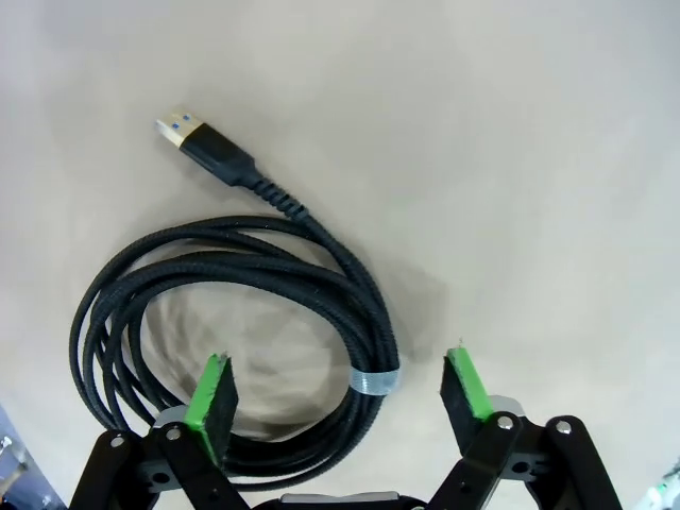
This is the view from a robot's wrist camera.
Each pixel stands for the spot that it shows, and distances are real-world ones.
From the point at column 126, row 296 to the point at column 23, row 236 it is 67mm.
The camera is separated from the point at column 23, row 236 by 130mm.
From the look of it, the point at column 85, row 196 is 125mm from the camera.
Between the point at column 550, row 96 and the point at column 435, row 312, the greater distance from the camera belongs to the point at column 435, row 312.
